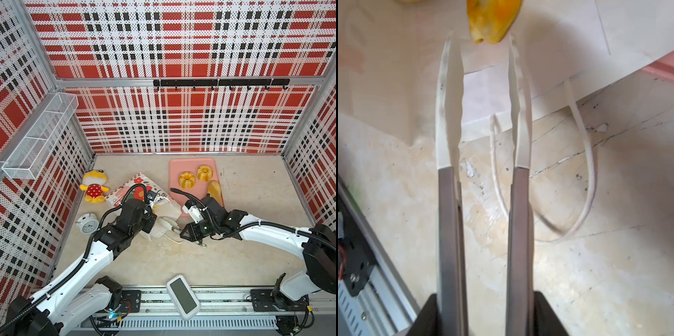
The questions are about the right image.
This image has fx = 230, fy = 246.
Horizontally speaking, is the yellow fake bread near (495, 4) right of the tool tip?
yes

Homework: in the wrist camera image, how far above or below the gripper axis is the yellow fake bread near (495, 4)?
11.8 cm up in the tool frame.

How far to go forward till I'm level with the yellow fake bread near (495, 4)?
16.0 cm.

